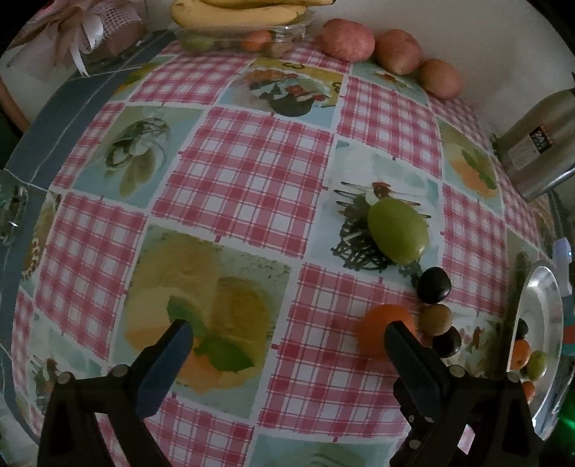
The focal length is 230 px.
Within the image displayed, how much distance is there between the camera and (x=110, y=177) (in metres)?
0.16

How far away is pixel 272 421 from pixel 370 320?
9.7 centimetres

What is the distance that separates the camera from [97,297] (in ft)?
0.43

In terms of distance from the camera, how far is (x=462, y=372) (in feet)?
0.18

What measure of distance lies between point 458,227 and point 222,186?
0.22 meters

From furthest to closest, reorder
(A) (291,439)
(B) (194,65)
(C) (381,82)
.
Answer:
(C) (381,82), (B) (194,65), (A) (291,439)

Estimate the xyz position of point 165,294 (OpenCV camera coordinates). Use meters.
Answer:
(-0.084, 0.041, 0.141)

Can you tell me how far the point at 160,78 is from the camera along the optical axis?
0.21m

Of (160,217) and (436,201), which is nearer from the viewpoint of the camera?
(160,217)

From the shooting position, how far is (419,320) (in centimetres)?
15.3

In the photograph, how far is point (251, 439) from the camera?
11.2 cm

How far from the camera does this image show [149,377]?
5.8cm

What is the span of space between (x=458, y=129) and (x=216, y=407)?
0.41m

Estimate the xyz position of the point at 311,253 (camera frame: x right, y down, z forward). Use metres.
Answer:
(0.017, 0.014, 0.162)

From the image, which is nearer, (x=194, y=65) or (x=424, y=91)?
(x=194, y=65)

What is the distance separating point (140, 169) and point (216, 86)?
12.0 centimetres

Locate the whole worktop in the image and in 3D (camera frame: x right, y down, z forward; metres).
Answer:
[245,175], at (-0.033, -0.045, 0.176)

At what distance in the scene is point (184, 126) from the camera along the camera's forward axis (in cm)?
18.7
